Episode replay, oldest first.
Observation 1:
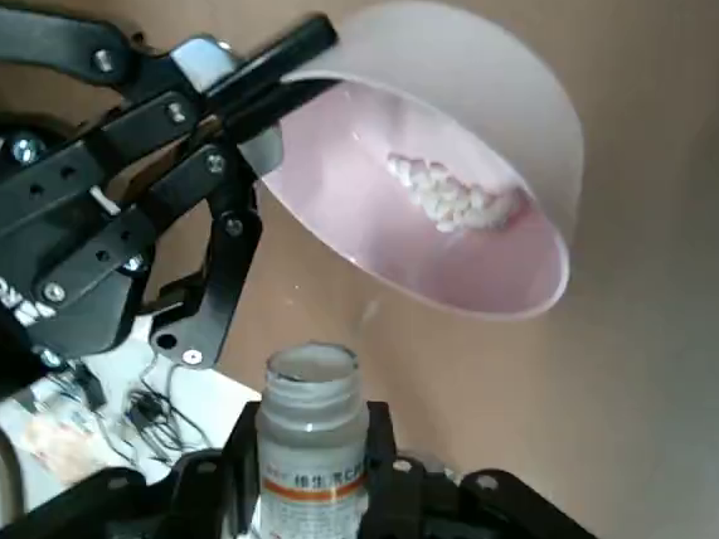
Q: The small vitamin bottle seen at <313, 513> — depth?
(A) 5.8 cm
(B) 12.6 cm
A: (B) 12.6 cm
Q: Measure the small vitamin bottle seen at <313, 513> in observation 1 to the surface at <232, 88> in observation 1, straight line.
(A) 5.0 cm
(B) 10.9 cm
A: (B) 10.9 cm
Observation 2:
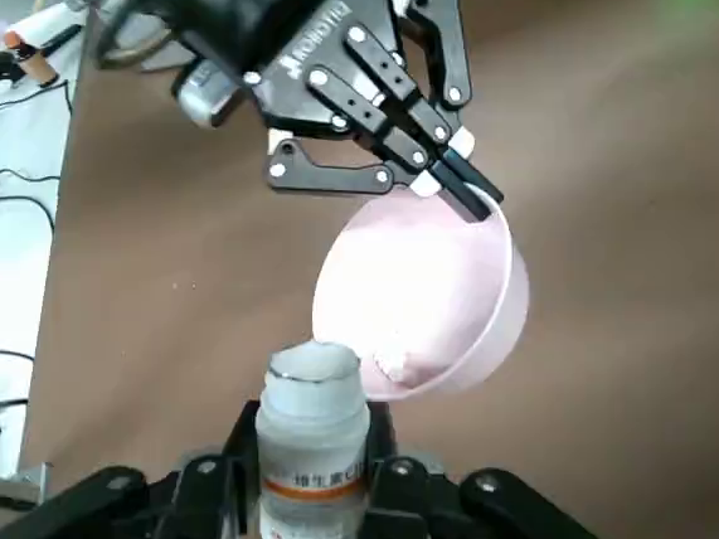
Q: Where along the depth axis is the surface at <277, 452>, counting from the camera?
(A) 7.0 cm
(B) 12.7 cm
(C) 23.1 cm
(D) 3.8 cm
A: (B) 12.7 cm
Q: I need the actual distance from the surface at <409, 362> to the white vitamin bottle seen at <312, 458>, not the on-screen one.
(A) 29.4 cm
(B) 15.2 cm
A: (B) 15.2 cm
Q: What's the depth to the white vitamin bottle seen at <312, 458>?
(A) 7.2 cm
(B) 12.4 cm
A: (B) 12.4 cm
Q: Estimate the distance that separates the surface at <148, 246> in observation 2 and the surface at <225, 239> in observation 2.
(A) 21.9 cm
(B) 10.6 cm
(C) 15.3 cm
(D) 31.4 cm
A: (B) 10.6 cm
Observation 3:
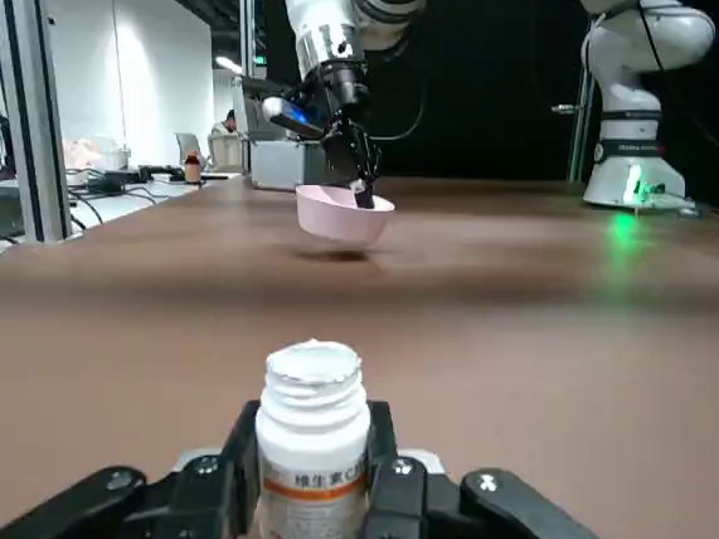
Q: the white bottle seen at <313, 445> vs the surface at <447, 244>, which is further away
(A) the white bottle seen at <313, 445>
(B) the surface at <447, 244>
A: (B) the surface at <447, 244>
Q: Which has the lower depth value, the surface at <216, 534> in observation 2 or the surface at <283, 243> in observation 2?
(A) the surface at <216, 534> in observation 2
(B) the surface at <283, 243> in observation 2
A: (A) the surface at <216, 534> in observation 2
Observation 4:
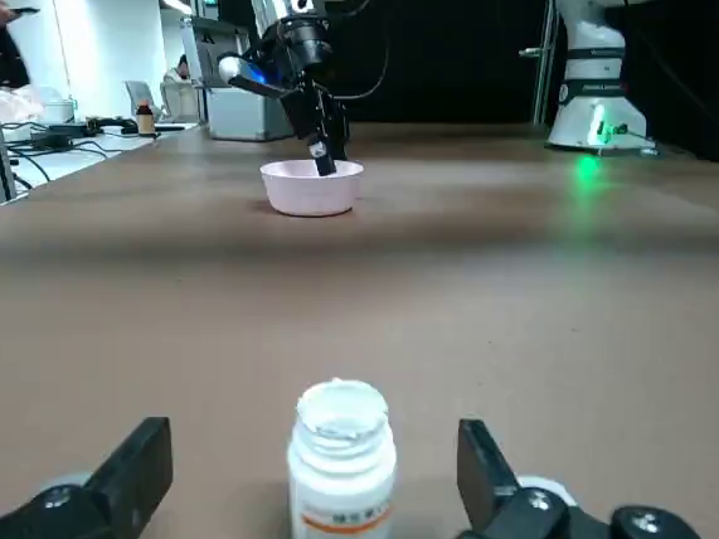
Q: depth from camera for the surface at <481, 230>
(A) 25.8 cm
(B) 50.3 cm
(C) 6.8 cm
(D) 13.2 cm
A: (B) 50.3 cm
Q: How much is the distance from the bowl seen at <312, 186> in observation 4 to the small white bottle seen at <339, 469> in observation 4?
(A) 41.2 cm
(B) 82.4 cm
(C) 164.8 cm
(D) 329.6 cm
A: (A) 41.2 cm
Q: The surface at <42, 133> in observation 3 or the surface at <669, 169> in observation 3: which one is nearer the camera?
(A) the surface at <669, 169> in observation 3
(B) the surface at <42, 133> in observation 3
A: (B) the surface at <42, 133> in observation 3
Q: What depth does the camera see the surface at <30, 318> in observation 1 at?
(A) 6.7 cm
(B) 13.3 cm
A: (B) 13.3 cm
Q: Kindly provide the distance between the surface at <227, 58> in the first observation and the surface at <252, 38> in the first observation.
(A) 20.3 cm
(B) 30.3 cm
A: (B) 30.3 cm
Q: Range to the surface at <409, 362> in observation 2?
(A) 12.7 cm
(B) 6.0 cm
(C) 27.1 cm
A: (C) 27.1 cm
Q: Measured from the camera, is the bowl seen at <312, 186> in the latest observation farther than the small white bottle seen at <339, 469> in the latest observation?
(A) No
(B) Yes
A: (B) Yes
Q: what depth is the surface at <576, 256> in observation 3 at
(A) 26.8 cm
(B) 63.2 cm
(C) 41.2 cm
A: (B) 63.2 cm
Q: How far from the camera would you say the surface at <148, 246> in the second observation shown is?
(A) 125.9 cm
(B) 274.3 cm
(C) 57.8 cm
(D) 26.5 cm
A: (C) 57.8 cm
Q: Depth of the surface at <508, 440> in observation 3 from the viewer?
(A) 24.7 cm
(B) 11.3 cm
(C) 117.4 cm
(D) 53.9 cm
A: (A) 24.7 cm
